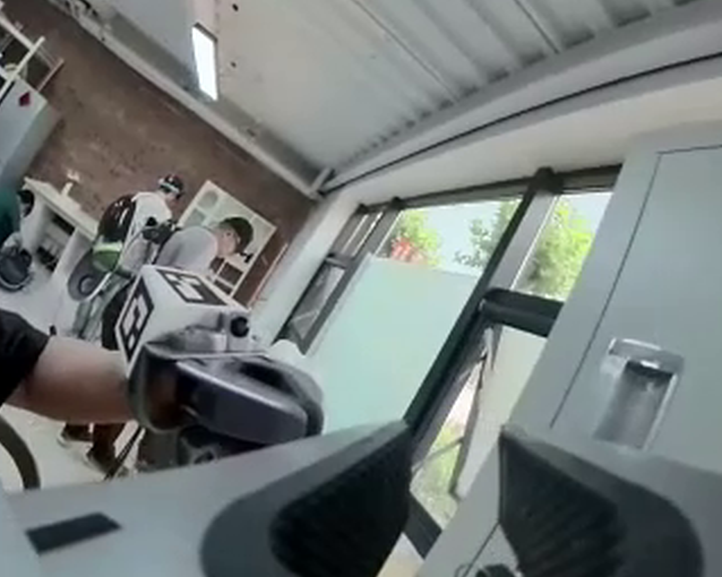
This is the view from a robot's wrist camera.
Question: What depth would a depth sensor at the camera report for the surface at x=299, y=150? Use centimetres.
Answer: 436

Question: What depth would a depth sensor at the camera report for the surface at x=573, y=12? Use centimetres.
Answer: 88

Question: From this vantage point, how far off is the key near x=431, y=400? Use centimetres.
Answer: key not found

